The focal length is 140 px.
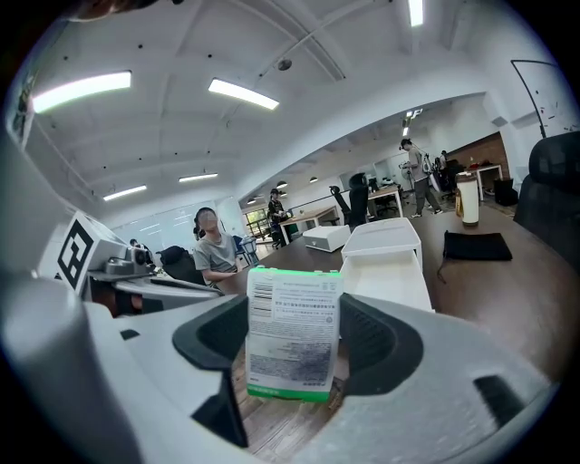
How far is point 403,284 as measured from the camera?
0.233 meters

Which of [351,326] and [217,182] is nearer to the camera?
[351,326]

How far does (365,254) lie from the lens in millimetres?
314

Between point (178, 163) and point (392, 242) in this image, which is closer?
point (392, 242)

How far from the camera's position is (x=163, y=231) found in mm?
3546

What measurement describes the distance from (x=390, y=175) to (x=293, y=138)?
3471 millimetres

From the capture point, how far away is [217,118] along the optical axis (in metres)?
2.578

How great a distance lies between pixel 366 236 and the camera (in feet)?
1.320

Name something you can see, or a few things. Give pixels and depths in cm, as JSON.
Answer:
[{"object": "small package", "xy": [295, 331], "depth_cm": 8.3}]

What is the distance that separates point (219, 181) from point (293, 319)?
6087mm

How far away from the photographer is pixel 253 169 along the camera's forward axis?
4.422 metres

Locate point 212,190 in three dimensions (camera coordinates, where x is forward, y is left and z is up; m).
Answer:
(4.875, 3.110, 1.485)

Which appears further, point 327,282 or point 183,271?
point 183,271

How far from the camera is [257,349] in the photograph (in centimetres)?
8.0

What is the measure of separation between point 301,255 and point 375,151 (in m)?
4.843

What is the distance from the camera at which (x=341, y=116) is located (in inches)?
89.30

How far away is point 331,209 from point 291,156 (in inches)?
70.66

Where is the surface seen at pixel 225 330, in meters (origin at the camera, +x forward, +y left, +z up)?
(0.064, 0.038, -0.059)
